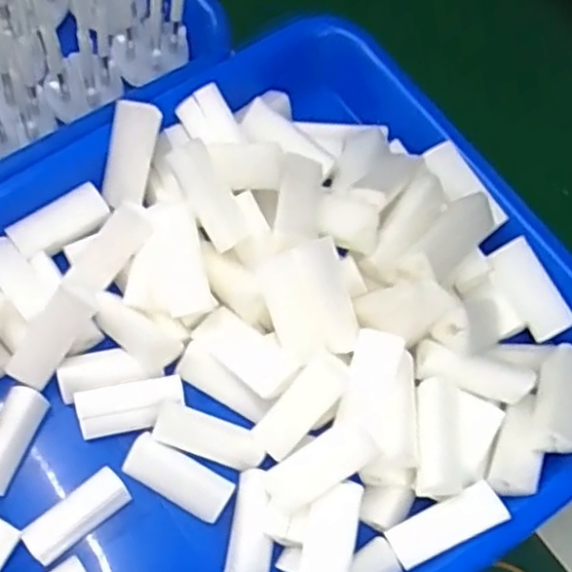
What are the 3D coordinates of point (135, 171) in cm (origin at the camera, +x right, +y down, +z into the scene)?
(-6.9, -5.0, 31.9)

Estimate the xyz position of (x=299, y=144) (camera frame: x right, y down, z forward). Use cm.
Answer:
(0.4, -5.9, 32.1)

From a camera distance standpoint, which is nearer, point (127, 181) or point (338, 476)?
point (338, 476)

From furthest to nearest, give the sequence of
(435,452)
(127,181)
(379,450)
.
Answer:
(127,181) > (435,452) > (379,450)

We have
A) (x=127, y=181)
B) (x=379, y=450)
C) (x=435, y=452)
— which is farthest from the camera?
(x=127, y=181)

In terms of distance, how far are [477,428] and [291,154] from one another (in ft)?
0.461

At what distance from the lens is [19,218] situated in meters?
0.304

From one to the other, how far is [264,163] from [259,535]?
6.12 inches

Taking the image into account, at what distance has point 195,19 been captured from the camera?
14.42 inches

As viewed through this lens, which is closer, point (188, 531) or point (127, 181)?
point (188, 531)

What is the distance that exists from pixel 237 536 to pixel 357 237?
133 mm

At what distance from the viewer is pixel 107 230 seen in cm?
29.2

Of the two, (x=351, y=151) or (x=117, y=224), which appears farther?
(x=351, y=151)

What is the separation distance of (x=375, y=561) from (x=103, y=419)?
4.96 inches

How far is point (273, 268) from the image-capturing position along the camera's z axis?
0.953 feet

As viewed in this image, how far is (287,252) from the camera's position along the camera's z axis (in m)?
0.288

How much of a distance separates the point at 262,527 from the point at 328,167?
16.1 centimetres

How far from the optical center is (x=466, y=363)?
0.291 metres

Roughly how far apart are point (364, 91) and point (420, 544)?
9.20 inches

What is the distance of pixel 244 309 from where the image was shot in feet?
0.964

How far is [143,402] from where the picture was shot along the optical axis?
0.913 feet

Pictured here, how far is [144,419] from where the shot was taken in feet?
0.916

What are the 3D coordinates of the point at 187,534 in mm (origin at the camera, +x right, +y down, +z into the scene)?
(-40, 103, 269)
